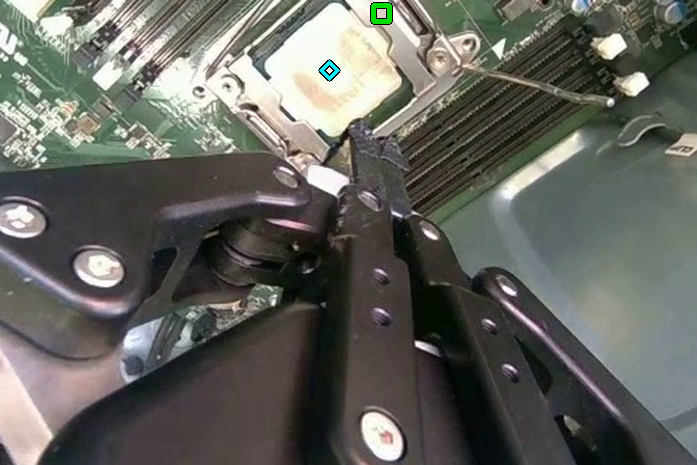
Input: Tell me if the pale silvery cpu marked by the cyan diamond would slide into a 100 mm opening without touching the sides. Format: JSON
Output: {"estimate": true}
